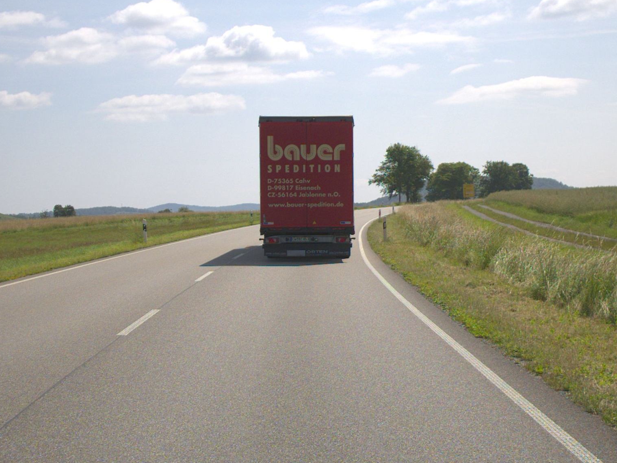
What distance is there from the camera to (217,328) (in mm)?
17329

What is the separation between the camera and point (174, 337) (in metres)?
16.1

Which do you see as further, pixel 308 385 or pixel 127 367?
pixel 127 367

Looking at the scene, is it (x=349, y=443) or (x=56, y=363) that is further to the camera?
(x=56, y=363)

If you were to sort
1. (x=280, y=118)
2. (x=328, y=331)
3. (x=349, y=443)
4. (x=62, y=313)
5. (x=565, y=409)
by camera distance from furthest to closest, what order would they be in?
1. (x=280, y=118)
2. (x=62, y=313)
3. (x=328, y=331)
4. (x=565, y=409)
5. (x=349, y=443)

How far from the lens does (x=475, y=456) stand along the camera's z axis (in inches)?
339

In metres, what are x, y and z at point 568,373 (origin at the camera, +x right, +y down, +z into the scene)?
(2.34, 1.26, 12.52)

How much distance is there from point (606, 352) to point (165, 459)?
7573 mm

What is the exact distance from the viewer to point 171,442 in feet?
29.7

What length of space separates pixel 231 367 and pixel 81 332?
4141mm

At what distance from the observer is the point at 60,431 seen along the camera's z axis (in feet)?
30.6

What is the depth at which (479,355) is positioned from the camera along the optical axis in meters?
14.5

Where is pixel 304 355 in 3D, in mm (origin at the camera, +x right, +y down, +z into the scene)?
(-44, 1257, 14254)

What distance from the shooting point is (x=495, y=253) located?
108ft

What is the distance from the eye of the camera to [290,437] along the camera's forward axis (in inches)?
366

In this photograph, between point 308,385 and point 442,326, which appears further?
point 442,326

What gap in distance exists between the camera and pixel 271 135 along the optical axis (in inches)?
1453

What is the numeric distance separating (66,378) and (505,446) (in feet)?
15.4

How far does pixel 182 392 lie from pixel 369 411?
175 centimetres

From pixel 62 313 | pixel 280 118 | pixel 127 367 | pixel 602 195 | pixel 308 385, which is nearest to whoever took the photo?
pixel 308 385

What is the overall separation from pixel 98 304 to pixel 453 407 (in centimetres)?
1156

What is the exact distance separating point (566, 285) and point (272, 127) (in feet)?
48.9

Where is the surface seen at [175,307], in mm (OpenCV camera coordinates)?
(-1964, 1121, 20509)
